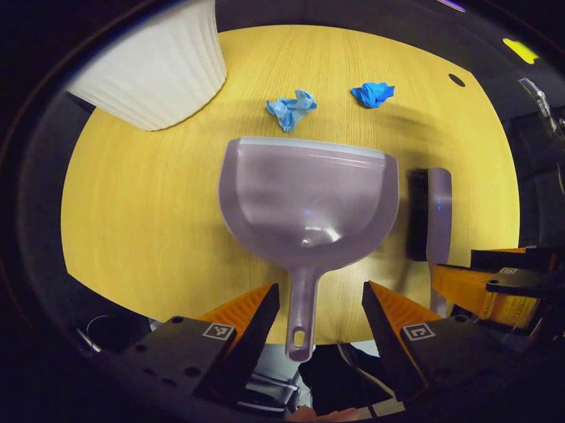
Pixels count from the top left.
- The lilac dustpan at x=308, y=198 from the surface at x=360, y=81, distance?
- 9.3 in
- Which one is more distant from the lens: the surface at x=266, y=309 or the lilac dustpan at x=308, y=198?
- The lilac dustpan at x=308, y=198
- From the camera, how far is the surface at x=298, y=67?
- 9.4 in
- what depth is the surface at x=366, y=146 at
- 8.9 in
